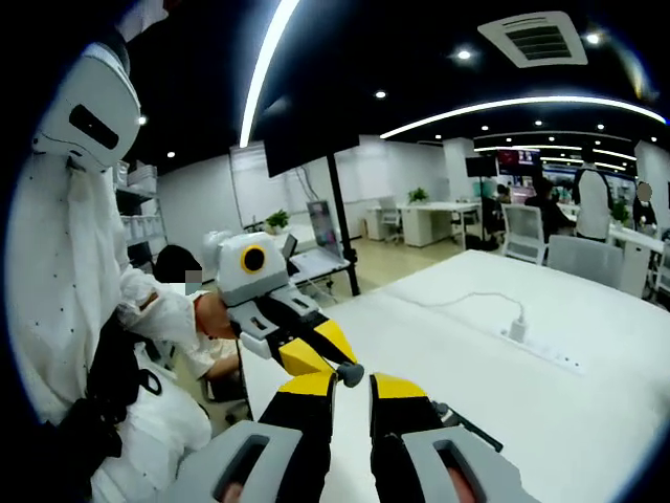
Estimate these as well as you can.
Does the gap between the lens and pixel column 171, row 281 exceed 2m?
=> no
Is the gap between the camera and pixel column 423, row 198 smaller than 8m?
=> yes
closest to cam between pixel column 412, row 356 and pixel column 213, row 410?
=> pixel column 412, row 356
In terms of depth, which comes first from the camera: pixel column 464, row 197 or pixel column 367, row 157?
=> pixel column 464, row 197
What's the distance between pixel column 171, row 281 and pixel column 412, row 356? Use metres.
=> 0.96m
Camera distance of pixel column 195, row 189? Use metres.
=> 3.48m
